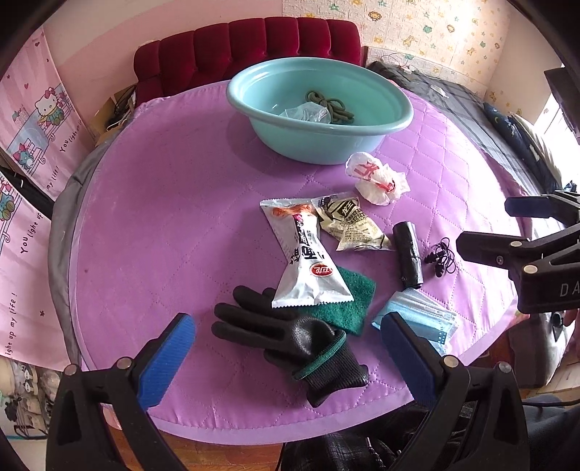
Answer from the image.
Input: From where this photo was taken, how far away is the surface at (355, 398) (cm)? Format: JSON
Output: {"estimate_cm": 18.1}
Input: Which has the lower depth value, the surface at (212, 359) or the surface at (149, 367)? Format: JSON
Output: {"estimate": "surface at (149, 367)"}
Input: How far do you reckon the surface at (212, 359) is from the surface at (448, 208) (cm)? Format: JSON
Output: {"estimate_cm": 36.8}
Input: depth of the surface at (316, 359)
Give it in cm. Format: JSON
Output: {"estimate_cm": 15.9}
